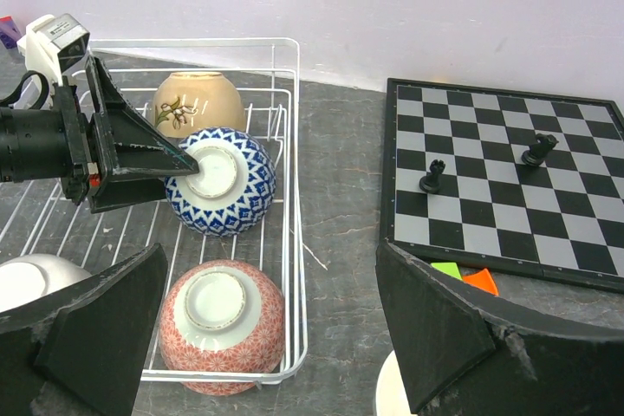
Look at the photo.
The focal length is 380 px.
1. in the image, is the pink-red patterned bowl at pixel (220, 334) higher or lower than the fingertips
The pink-red patterned bowl at pixel (220, 334) is lower in the image.
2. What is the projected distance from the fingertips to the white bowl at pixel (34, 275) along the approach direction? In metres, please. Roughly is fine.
About 0.07m, forward only.
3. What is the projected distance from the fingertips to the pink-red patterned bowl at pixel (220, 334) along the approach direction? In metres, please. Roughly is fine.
About 0.02m, forward only.
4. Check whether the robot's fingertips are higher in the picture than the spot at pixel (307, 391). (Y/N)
Y.
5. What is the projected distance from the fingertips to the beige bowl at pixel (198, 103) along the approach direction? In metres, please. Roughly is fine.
About 0.26m, forward only.
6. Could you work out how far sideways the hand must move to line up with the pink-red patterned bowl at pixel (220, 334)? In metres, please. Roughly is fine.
Around 0.04m left.
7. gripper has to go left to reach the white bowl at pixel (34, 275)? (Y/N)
Y
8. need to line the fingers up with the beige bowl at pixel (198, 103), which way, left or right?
Left for the beige bowl at pixel (198, 103).
